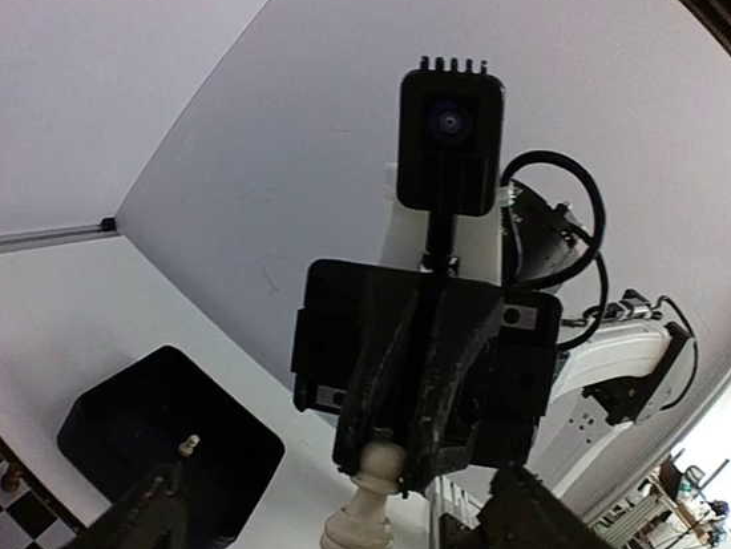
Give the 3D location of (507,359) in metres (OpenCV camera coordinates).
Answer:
(0.056, 0.034, 0.171)

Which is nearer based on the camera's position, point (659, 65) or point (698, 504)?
point (659, 65)

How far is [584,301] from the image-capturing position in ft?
2.126

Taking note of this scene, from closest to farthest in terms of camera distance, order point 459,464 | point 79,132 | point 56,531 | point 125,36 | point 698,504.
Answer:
point 459,464 < point 56,531 < point 125,36 < point 79,132 < point 698,504

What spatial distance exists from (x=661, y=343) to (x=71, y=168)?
754 millimetres

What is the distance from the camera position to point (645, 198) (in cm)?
62.4

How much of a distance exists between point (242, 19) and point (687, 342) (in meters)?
0.758

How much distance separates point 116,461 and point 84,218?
19.75 inches

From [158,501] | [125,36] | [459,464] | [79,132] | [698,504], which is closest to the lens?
[158,501]

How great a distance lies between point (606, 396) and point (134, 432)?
505 mm

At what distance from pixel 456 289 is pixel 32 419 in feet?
1.301

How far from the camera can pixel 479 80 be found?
0.137 meters

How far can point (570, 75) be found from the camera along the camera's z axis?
0.609 meters

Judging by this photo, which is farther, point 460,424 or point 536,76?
point 536,76

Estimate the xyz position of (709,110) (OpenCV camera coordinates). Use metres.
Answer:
(0.585, -0.266, 0.578)

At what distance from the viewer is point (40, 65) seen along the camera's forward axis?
365 millimetres

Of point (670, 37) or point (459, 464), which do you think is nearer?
point (459, 464)

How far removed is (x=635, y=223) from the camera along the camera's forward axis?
0.633m

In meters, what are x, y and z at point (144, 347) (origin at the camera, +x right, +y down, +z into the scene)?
(-0.285, 0.097, 0.531)

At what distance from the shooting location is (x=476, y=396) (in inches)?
5.96

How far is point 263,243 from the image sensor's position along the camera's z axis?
718 millimetres

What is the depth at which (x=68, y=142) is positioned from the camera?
0.498 meters

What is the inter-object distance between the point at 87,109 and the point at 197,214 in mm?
275
